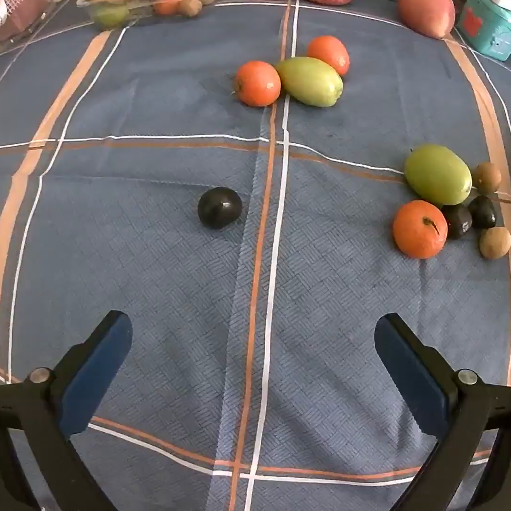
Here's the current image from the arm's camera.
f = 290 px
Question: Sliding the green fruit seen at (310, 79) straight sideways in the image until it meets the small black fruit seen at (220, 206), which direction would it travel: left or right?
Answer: Left.

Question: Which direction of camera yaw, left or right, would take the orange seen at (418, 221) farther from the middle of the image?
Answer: Left.

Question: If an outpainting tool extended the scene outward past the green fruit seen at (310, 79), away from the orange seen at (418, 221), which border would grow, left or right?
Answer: Left.

